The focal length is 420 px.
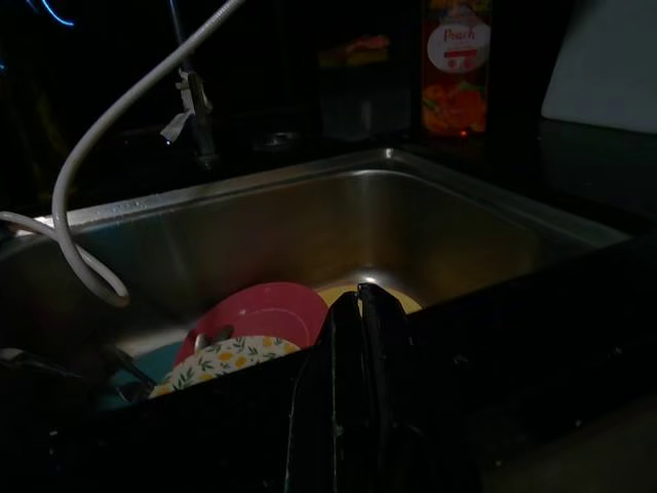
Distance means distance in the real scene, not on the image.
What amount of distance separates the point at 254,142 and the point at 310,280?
0.222 m

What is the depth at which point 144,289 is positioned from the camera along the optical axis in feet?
1.806

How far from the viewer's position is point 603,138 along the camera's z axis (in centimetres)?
51.1

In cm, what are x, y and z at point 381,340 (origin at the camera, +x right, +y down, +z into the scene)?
(1.0, 1.9, 8.1)

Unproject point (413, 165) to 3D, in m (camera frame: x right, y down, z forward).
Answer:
(0.116, -0.100, 0.566)

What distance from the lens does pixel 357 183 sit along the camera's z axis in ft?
1.946

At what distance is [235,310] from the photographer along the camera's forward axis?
0.588 m

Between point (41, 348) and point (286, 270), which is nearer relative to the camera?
point (41, 348)

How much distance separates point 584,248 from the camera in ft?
1.165

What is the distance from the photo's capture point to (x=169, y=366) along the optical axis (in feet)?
1.744

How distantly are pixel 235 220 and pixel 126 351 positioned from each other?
22.7 cm

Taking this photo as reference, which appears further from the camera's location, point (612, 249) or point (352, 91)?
point (352, 91)

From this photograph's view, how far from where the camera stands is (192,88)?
50.5 centimetres

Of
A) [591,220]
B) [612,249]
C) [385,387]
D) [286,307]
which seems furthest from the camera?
[286,307]

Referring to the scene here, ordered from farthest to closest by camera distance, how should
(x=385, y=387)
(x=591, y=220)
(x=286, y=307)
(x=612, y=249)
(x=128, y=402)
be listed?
(x=286, y=307) > (x=128, y=402) > (x=591, y=220) > (x=612, y=249) > (x=385, y=387)

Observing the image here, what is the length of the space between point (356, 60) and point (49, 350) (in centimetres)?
51.8

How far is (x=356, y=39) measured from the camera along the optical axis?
56.4 centimetres

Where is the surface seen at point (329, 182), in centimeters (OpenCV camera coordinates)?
(0.2, -8.1, 58.8)

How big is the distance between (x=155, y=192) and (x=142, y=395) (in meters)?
0.249

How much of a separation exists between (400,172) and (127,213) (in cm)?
35.8

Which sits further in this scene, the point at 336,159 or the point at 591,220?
the point at 336,159

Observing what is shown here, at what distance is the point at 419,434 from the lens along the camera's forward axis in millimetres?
62

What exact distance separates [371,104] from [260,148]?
0.173m
